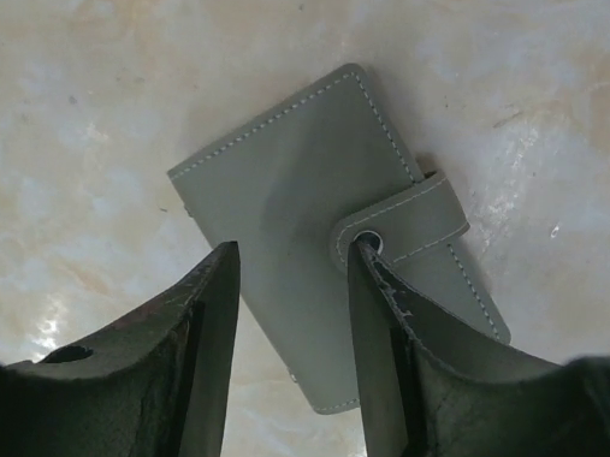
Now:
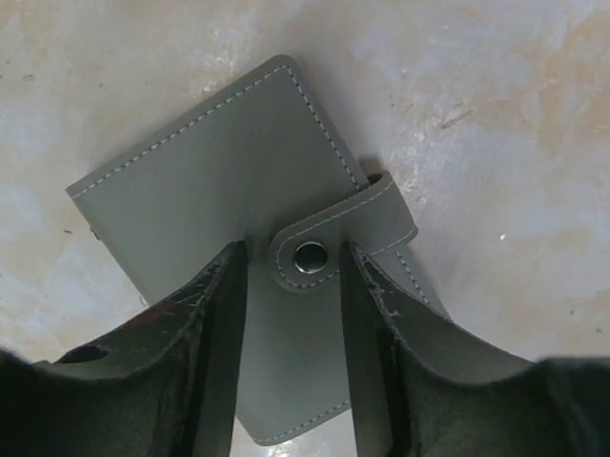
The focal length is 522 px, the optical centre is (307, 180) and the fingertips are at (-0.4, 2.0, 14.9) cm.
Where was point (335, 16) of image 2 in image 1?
[395, 26]
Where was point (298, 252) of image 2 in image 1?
[357, 240]
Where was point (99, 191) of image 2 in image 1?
[192, 175]
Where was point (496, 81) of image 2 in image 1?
[547, 83]
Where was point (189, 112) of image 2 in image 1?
[269, 110]
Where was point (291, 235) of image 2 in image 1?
[350, 223]
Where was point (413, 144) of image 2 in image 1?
[466, 142]
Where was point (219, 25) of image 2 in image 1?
[294, 36]
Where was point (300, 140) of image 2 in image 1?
[363, 139]
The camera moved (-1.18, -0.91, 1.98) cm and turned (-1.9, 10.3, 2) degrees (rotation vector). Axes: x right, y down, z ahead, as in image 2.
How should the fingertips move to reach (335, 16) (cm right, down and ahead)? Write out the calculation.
Same point in image 1: (395, 26)
Lens distortion: small
Corrected for the turn = (395, 26) rotated by (1.9, -10.3, -2) degrees = (295, 8)
Shift in x = 295 - 335 = -40 px
Pixels from centre = 295 - 307 = -12 px
Depth = (focal length × move right - pixels from centre × move ahead) / shift = (522 × (-1.18) - (-12) × 1.98) / (-40) = (-615.96 - (-23.76)) / (-40) = -592.2 / (-40) = 14.8 cm
Right of the camera = (x - centre x) × depth / focal length = (335 - 307) × 14.8 / 522 = 0.8 cm
Down from the camera = (y - centre y) × depth / focal length = (16 - 180) × 14.8 / 522 = -4.6 cm
From the fingertips = (right, down, depth) - fingertips = (0.8, -4.6, 14.8) - (-0.4, 2.0, 14.9) = (1.2, -6.6, -0.1) cm
Would the fingertips close on that exact spot? no
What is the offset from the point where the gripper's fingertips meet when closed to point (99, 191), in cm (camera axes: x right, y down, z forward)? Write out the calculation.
Same point in image 1: (192, 175)
Lens distortion: small
Corrected for the turn = (192, 175) rotated by (1.9, -10.3, -2) degrees = (88, 163)
Shift in y = 163 - 191 = -28 px
Pixels from centre = 163 - 180 = -17 px
Depth = (focal length × move down - pixels from centre × move ahead) / shift = (522 × (-0.91) - (-17) × 1.98) / (-28) = (-475.02 - (-33.66)) / (-28) = -441.36 / (-28) = 15.8 cm
Right of the camera = (x - centre x) × depth / focal length = (99 - 307) × 15.8 / 522 = -6.3 cm
Down from the camera = (y - centre y) × depth / focal length = (191 - 180) × 15.8 / 522 = 0.3 cm
From the fingertips = (right, down, depth) - fingertips = (-6.3, 0.3, 15.8) - (-0.4, 2.0, 14.9) = (-5.9, -1.7, 0.9) cm
Would the fingertips close on that exact spot? no
